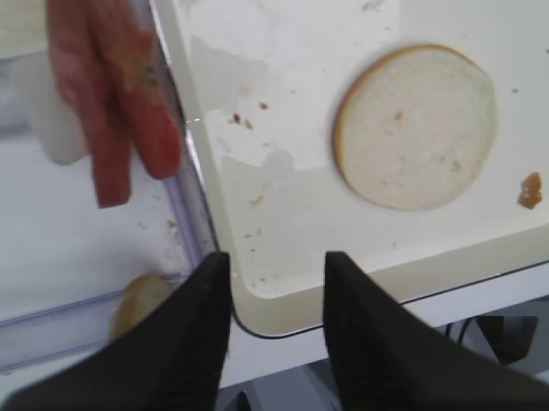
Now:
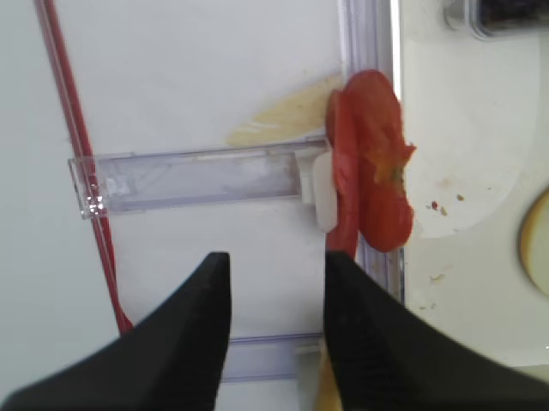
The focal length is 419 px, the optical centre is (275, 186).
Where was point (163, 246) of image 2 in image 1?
out of view
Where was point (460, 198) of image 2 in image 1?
[263, 106]
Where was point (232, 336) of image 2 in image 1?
[29, 311]
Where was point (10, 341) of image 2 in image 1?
out of view
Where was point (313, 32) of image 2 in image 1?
out of view
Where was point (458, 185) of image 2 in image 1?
[259, 91]
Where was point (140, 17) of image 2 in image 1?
out of view
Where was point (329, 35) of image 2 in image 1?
out of view
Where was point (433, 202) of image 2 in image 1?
[235, 115]
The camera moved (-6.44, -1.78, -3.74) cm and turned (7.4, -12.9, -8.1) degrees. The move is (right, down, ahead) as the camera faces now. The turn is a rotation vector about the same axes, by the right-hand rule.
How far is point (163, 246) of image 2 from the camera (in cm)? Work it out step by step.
Match in image 1: out of view, so can't triangulate
Depth ≈ 27.4 cm
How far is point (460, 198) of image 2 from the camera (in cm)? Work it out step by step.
Match in image 1: (263, 106)
Lens distortion: small
Without the rotation = (263, 106) rotated by (-7.4, 12.9, 8.1) degrees = (365, 166)
Parallax in x = 365 - 460 = -95 px
Pixels from centre = 365 - 275 = 90 px
Depth = (focal length * move right - pixels from centre * move ahead) / parallax = (419 * (-6.44) - 90 * (-3.74)) / (-95) = (-2698.36 - (-336.6)) / (-95) = -2361.76 / (-95) = 24.9 cm
